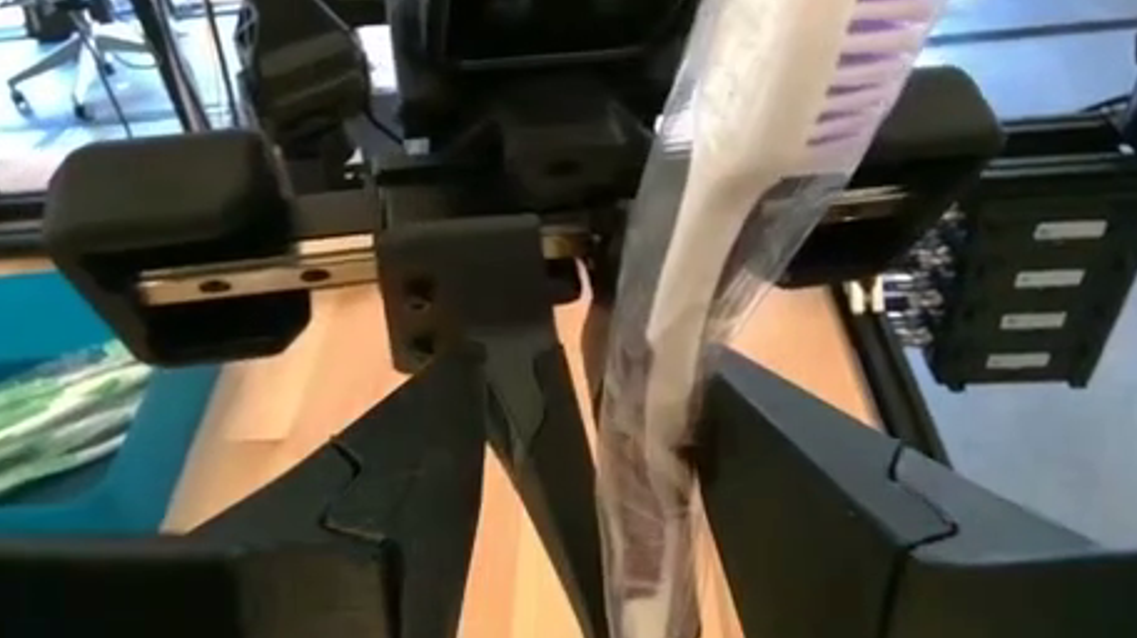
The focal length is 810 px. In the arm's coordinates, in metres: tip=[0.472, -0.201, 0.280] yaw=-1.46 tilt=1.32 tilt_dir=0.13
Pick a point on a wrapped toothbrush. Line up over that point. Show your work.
Wrapped toothbrush: at (754, 155)
Where the gripper would land: (595, 574)
Offset right in the picture ≈ 0.017 m
Offset up in the picture ≈ -0.007 m (as if seen from straight overhead; perspective puts the point's pixel above the landing spot)
Picture right, in the arm's axes = (cos(yaw), sin(yaw)) = (cos(-1.46), sin(-1.46)) = (0.111, -0.994)
Picture up, in the arm's axes = (-sin(yaw), cos(yaw)) = (0.994, 0.111)
Move = offset right × picture right + offset up × picture up = 0.017 × (0.111, -0.994) + (-0.007) × (0.994, 0.111) = (-0.005, -0.018) m
Target = tip + move = (0.472, -0.201) + (-0.005, -0.018) = (0.467, -0.219) m
Length of the move = √((-0.005)² + (-0.018)²) = 0.019 m
Lined up already (within 0.02 m)? 0.019 < 0.02, so yes
